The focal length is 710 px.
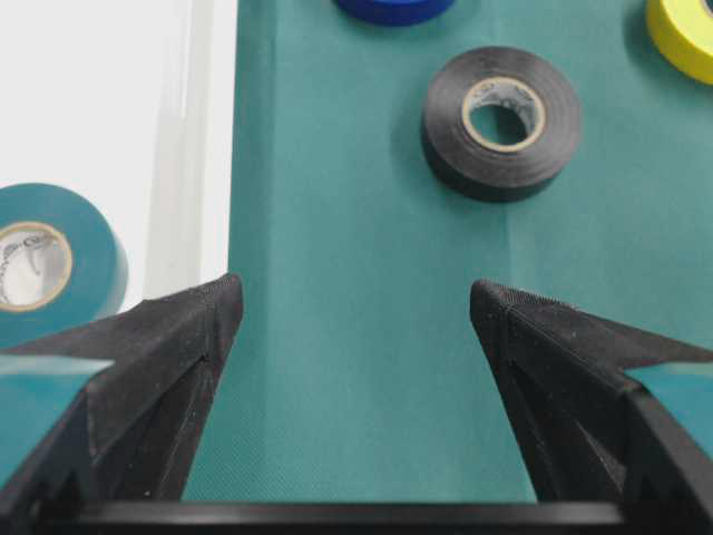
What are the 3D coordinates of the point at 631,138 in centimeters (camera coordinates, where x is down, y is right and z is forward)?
(-5.8, 13.5, 33.3)

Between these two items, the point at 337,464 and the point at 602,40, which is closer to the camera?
the point at 337,464

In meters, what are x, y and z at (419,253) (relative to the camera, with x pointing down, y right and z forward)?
(-0.004, 0.033, 0.311)

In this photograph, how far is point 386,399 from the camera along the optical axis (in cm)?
29.0

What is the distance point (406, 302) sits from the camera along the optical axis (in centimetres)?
30.4

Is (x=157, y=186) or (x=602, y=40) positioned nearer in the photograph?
(x=157, y=186)

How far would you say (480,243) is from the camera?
0.314 meters

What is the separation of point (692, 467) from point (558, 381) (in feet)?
0.118

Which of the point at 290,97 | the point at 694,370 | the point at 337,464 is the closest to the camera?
the point at 694,370

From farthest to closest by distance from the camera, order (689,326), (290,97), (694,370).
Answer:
(290,97)
(689,326)
(694,370)

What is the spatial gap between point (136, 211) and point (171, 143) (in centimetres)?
3.6

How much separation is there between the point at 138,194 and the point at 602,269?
207 mm

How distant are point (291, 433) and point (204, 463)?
0.036 m

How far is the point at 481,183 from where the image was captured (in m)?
0.305

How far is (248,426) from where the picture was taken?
284mm

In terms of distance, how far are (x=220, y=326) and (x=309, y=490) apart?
14.8cm

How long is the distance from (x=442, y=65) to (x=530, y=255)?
0.339 feet

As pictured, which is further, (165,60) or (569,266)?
(165,60)

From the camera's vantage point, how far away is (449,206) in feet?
1.047

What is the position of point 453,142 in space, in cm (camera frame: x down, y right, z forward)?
(-5.3, 4.8, 31.0)

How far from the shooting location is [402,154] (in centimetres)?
32.7

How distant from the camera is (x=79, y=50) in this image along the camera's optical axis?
1.105 feet

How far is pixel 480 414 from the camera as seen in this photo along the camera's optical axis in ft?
0.949
